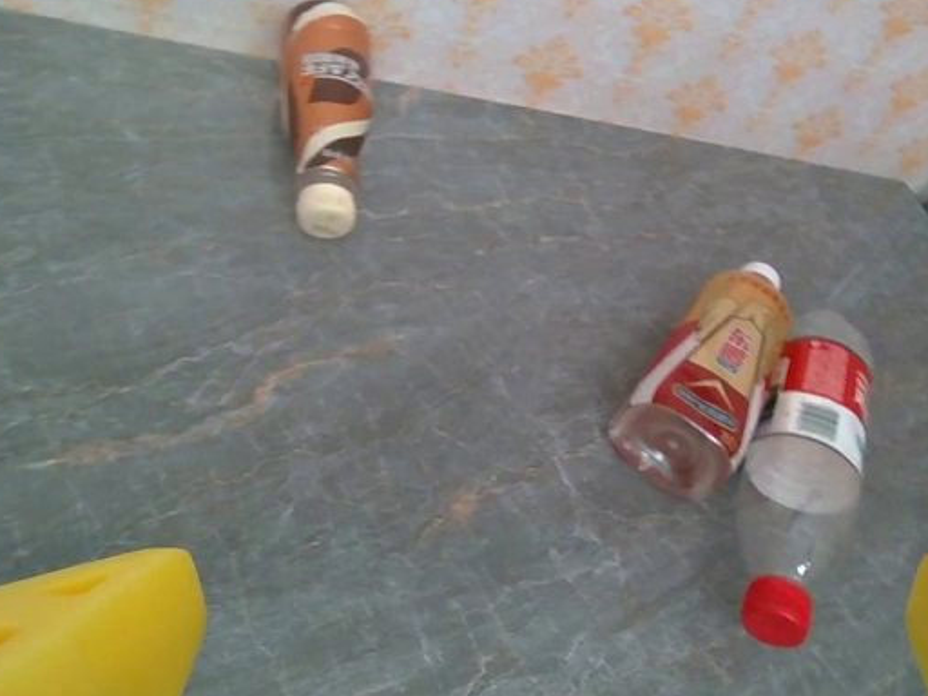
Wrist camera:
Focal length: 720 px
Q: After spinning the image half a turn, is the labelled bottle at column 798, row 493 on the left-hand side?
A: yes
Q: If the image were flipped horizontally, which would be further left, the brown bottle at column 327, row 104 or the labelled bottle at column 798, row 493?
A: the labelled bottle
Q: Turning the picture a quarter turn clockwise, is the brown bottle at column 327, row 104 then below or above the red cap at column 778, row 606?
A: above
